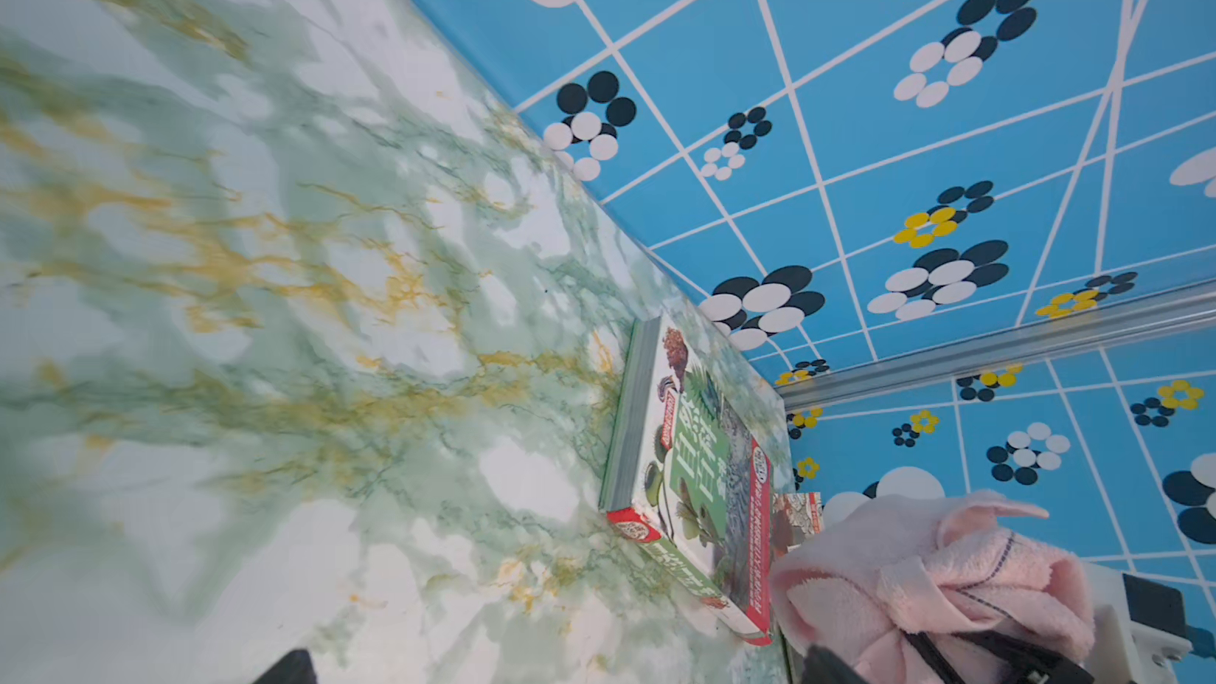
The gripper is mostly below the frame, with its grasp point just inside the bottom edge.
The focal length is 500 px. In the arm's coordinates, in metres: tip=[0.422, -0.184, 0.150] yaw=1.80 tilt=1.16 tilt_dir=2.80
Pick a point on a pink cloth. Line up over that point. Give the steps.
Pink cloth: pixel (920, 564)
Where the gripper would land: (258, 654)
Error right in the picture: about 0.306 m
Error up in the picture: about 0.040 m
Picture right, in the arm's axes = (cos(yaw), sin(yaw)) = (cos(1.80), sin(1.80)) = (-0.227, 0.974)
Picture up, in the arm's axes = (-sin(yaw), cos(yaw)) = (-0.974, -0.227)
Move = error right * picture right + error up * picture up = 0.306 * (-0.227, 0.974) + 0.040 * (-0.974, -0.227) = (-0.108, 0.289) m
New position = tip + move = (0.422, -0.184) + (-0.108, 0.289) = (0.314, 0.105) m
Length of the move = sqrt((-0.108)^2 + 0.289^2) = 0.309 m
Already lined up (within 0.02 m)? 0.309 >= 0.02, so no
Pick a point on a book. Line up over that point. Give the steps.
Book: pixel (684, 499)
Where the gripper would land: (258, 654)
Error right in the picture: about 0.276 m
Error up in the picture: about 0.092 m
Picture right, in the arm's axes = (cos(yaw), sin(yaw)) = (cos(1.80), sin(1.80)) = (-0.227, 0.974)
Picture up, in the arm's axes = (-sin(yaw), cos(yaw)) = (-0.974, -0.227)
Move = error right * picture right + error up * picture up = 0.276 * (-0.227, 0.974) + 0.092 * (-0.974, -0.227) = (-0.152, 0.248) m
New position = tip + move = (0.422, -0.184) + (-0.152, 0.248) = (0.270, 0.064) m
Length of the move = sqrt((-0.152)^2 + 0.248^2) = 0.291 m
Already lined up (within 0.02 m)? 0.291 >= 0.02, so no
